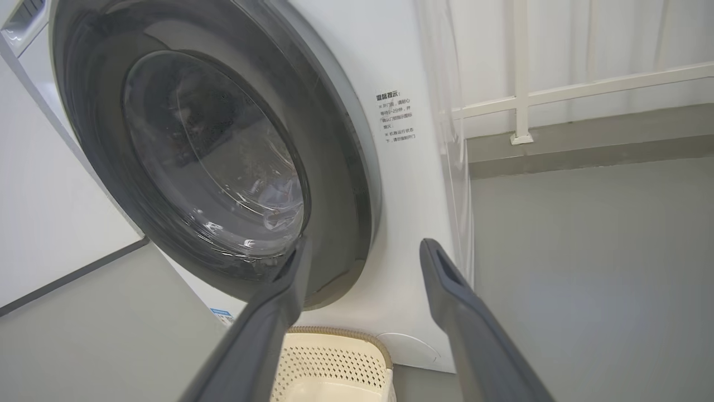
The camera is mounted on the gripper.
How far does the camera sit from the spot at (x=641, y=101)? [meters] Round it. Estimated at 0.86 m.
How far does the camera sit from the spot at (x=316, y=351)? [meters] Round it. Estimated at 0.50 m.
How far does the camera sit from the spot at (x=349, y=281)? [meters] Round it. Estimated at 0.32 m.
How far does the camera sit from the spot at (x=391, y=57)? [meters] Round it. Estimated at 0.22 m.
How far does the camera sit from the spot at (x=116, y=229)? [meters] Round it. Estimated at 1.35 m.
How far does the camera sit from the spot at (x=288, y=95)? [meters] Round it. Estimated at 0.23 m.
